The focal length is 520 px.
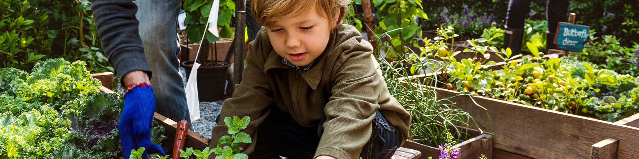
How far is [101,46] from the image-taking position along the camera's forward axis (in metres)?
3.13

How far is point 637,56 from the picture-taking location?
3396 millimetres

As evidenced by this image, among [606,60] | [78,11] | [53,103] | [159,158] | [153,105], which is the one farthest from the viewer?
[606,60]

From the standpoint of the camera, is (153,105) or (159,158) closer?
(159,158)

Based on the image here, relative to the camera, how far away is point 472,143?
192cm

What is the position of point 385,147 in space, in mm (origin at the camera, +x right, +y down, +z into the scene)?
(181, 186, 1419)

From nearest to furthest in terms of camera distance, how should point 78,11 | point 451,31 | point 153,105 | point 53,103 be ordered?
point 153,105 → point 53,103 → point 451,31 → point 78,11

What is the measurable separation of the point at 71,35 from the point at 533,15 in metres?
6.48

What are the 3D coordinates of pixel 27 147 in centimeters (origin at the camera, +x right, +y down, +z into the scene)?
(-72, 17, 129)

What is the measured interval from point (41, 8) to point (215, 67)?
3.48 ft

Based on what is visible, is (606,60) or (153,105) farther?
(606,60)

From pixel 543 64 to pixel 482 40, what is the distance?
33 cm

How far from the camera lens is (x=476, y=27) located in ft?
21.4

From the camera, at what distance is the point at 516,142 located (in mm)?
2037

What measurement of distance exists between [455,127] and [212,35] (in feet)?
5.79

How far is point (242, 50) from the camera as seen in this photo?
1.78m

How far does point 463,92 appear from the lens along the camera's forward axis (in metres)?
2.19

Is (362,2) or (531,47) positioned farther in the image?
(362,2)

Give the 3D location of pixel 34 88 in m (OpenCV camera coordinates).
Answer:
(-1.00, 0.03, 1.83)

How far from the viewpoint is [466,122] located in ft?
7.05

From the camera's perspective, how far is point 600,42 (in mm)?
5516

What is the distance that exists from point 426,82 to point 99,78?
1535 millimetres

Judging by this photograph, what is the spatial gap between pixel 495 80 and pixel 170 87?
1.43m
